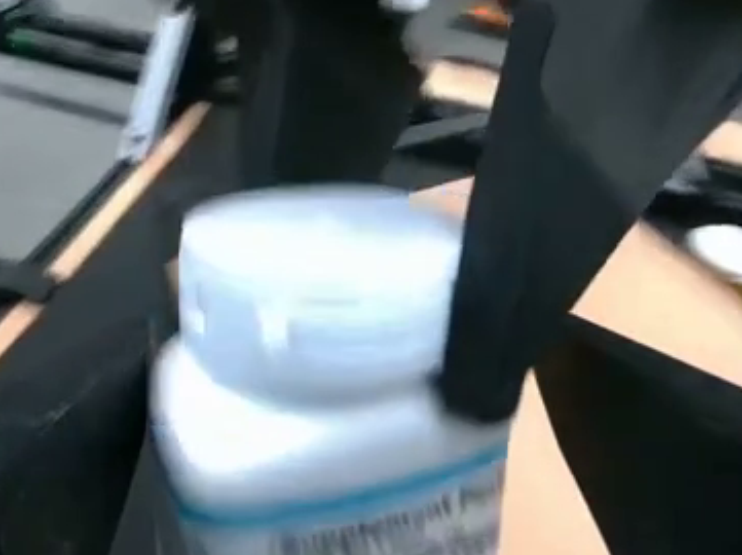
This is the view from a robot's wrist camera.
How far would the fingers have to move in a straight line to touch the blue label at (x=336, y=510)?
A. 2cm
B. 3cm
B. 3cm
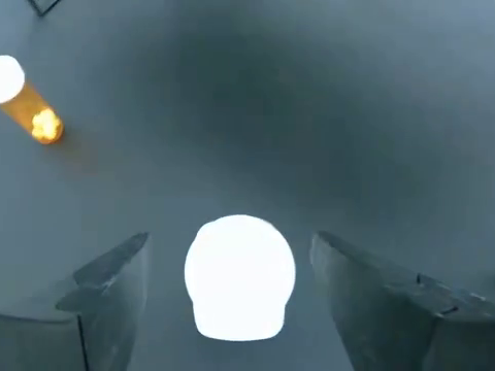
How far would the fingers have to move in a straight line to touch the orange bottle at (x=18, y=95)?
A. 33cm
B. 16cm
B. 16cm
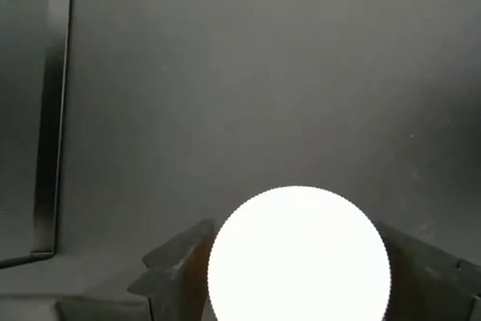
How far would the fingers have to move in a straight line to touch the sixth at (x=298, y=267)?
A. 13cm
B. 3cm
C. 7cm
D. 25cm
B. 3cm
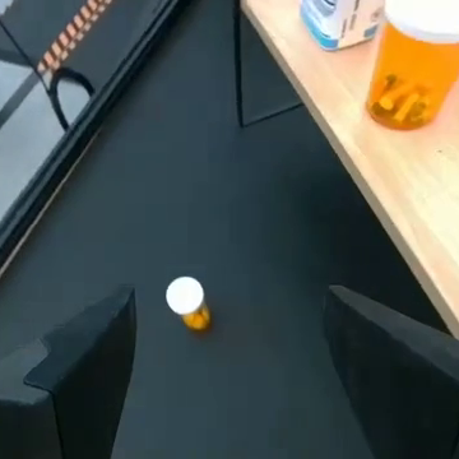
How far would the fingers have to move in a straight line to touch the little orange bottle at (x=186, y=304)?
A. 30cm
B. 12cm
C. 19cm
C. 19cm
